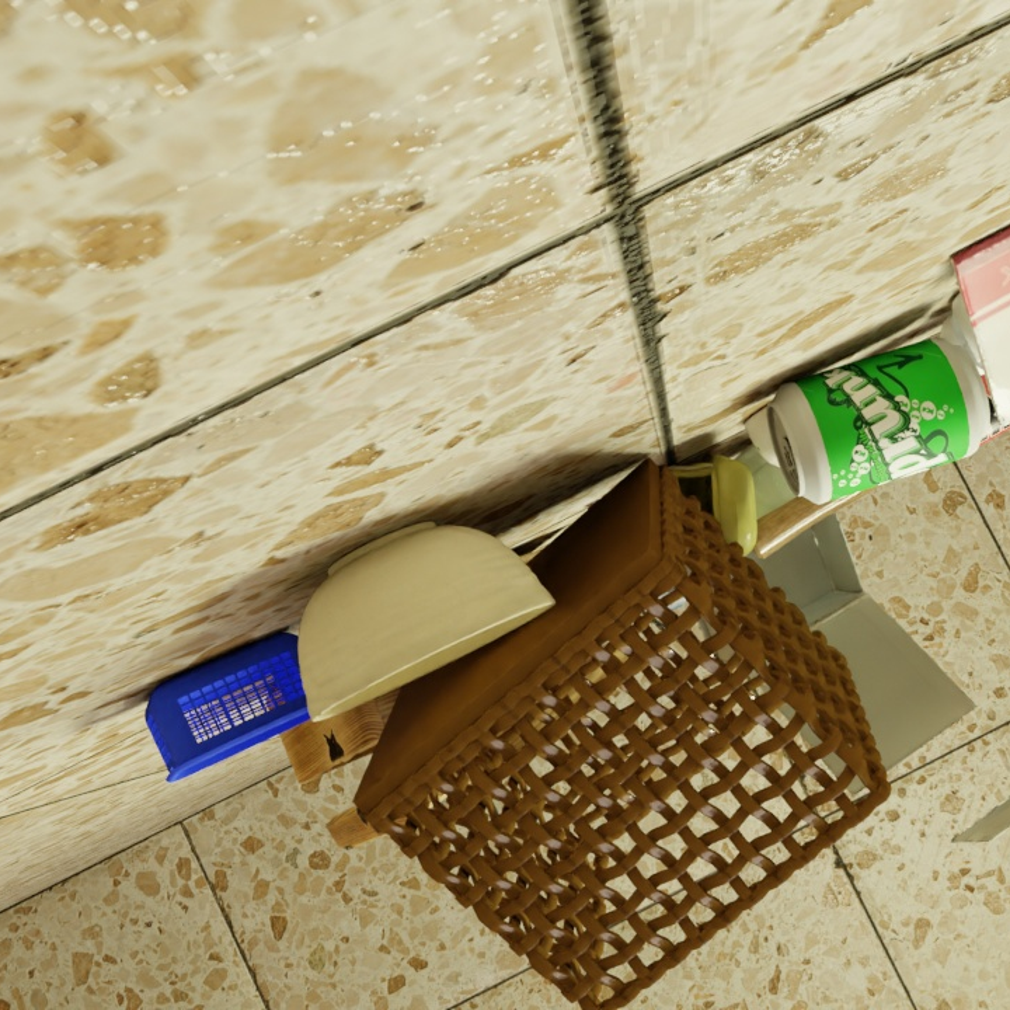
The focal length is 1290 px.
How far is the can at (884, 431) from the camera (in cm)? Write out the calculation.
Edges: (762, 451), (981, 380)
Real size ≈ 16.1 cm
Size in pixels = √((981 − 762)² + (451 − 380)²) = 230 px
Distance from the camera = focal length × real size / size in pixels = 1290 × 16.1 / 230 = 90.3 cm
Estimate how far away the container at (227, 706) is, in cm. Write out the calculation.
Edges: (152, 738), (300, 671)
Real size ≈ 11.0 cm
Size in pixels = √((300 − 152)² + (738 − 671)²) = 162 px
Distance from the camera = focal length × real size / size in pixels = 1290 × 11.0 / 162 = 87.6 cm
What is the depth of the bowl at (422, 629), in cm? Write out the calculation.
Edges: (302, 685), (532, 570)
Real size ≈ 14.8 cm
Size in pixels = √((532 − 302)² + (685 − 570)²) = 257 px
Distance from the camera = focal length × real size / size in pixels = 1290 × 14.8 / 257 = 74.3 cm
